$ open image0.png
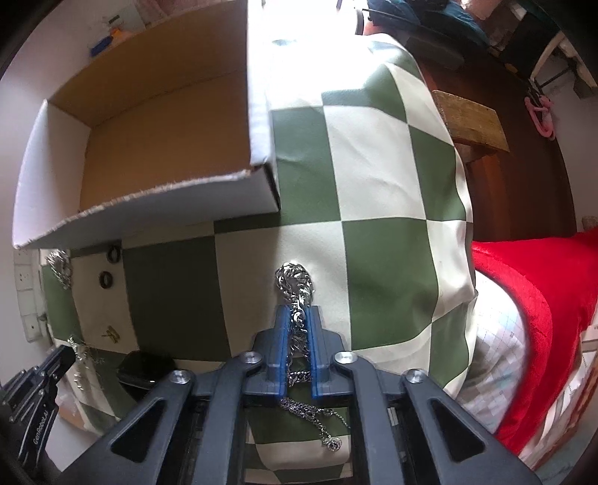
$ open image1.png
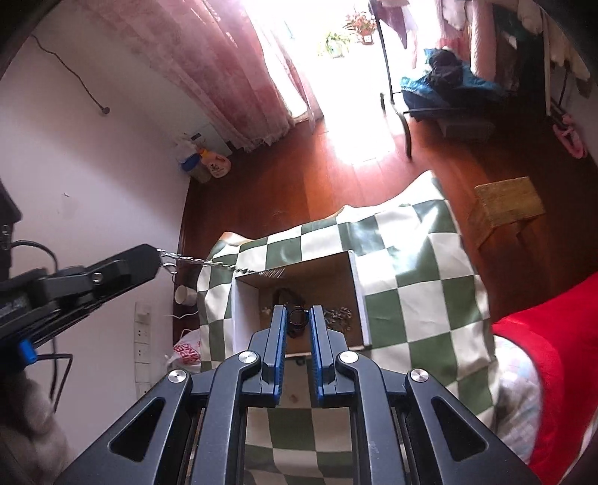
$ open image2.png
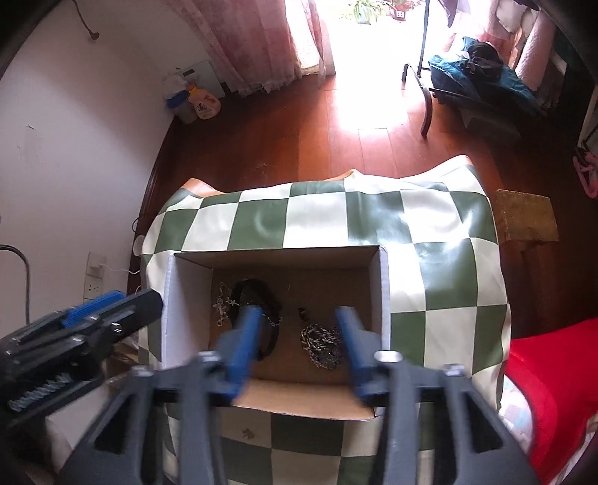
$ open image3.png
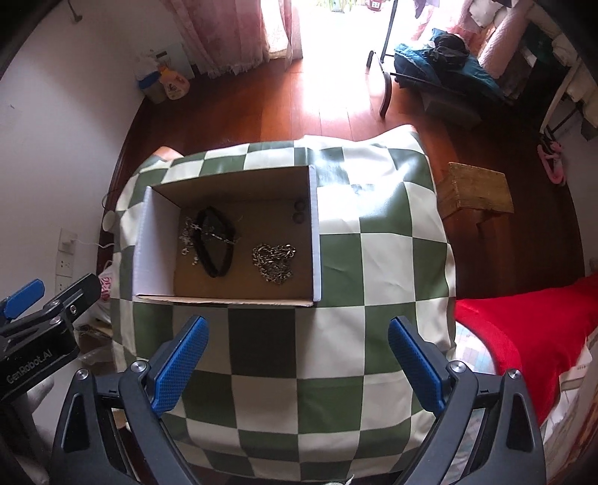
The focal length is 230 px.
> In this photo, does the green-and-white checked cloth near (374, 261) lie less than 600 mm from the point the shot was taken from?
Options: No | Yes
Yes
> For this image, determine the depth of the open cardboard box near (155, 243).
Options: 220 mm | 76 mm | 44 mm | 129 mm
220 mm
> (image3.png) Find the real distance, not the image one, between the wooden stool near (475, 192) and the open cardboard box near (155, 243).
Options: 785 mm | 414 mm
785 mm
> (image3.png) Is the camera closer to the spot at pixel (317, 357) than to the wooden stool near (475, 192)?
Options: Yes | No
Yes
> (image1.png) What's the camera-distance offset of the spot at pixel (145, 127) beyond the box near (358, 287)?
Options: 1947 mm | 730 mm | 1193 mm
730 mm
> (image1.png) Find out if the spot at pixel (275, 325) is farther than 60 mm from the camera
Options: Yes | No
Yes
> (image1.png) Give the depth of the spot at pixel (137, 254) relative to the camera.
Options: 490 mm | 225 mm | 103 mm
103 mm
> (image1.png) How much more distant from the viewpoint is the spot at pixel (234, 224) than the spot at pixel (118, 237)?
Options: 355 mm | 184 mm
355 mm
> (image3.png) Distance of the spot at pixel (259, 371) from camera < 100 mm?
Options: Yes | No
No
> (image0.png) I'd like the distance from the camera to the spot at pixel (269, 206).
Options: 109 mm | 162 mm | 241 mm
109 mm
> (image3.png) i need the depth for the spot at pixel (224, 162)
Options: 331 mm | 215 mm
331 mm
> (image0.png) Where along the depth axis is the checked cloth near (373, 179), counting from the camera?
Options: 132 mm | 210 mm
132 mm
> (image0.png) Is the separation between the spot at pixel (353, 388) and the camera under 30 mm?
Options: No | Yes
No
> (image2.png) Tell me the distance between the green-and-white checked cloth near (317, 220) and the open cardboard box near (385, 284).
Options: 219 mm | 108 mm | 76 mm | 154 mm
154 mm
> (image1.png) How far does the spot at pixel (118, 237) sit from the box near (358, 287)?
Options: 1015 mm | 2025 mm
1015 mm
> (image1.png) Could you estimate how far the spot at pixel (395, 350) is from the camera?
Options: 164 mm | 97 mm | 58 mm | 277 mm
277 mm
